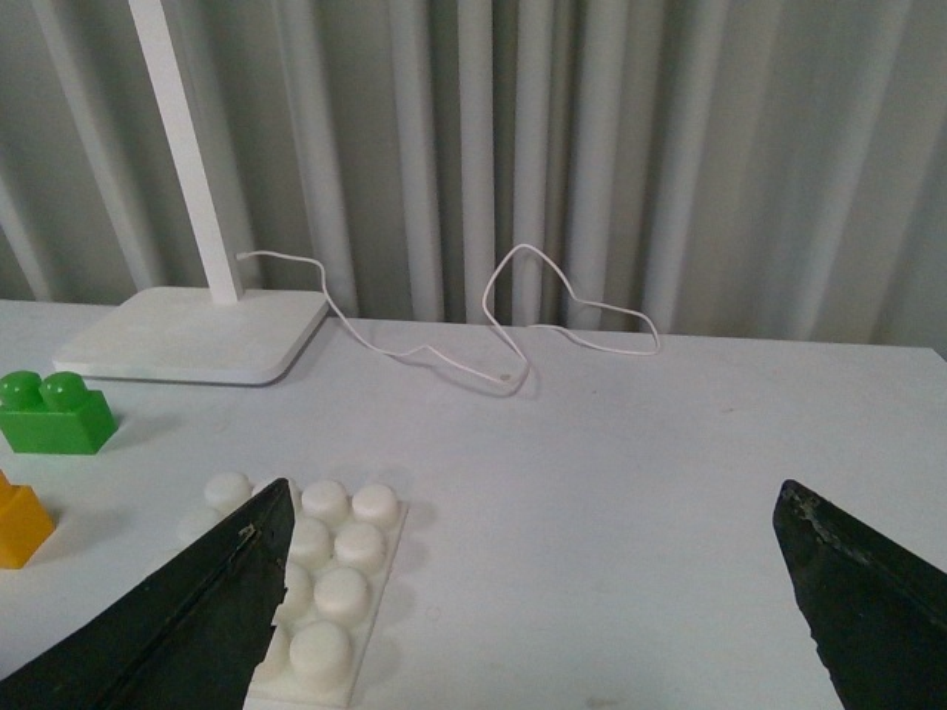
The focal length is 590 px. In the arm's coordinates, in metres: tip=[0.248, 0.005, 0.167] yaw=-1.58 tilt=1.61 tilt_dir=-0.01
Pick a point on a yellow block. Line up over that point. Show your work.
Yellow block: at (18, 521)
Spot straight below the gripper: below the image
Offset right in the image ≈ -0.279 m
Offset up in the image ≈ 0.177 m
Image right, in the arm's axes = (cos(yaw), sin(yaw)) = (cos(-1.58), sin(-1.58)) = (-0.009, -1.000)
Image up, in the arm's axes = (-sin(yaw), cos(yaw)) = (1.000, -0.009)
Move = offset right × image right + offset up × image up = -0.279 × (-0.009, -1.000) + 0.177 × (1.000, -0.009) = (0.180, 0.277) m
New position = tip + move = (0.248, 0.005) + (0.180, 0.277) = (0.428, 0.282) m
Distance to move = √(0.180² + 0.277²) = 0.330 m
Lined up before moving (within 0.02 m)? 0.330 ≥ 0.02, so no
